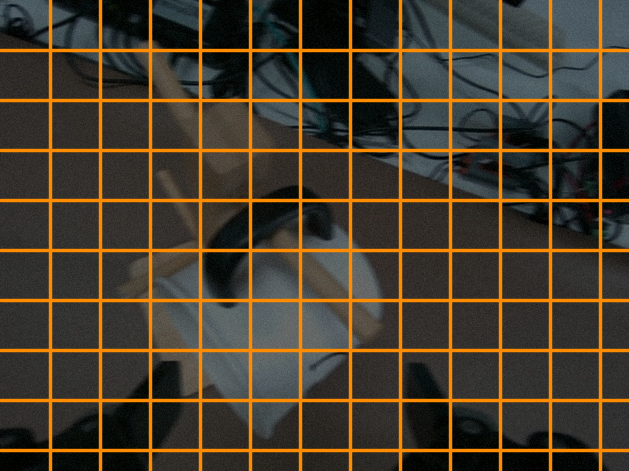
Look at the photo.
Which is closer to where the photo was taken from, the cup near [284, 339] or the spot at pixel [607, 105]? The cup near [284, 339].
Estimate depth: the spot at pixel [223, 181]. 13.2 cm.
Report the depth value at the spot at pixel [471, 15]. 71.4 cm.
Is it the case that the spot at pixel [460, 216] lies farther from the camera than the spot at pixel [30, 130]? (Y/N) Y.
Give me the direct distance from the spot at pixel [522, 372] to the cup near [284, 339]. 47.2 cm.
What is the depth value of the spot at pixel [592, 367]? 53.6 cm.
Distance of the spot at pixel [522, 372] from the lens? 51.0 cm.
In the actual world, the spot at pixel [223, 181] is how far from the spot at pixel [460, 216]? 50.3 cm.
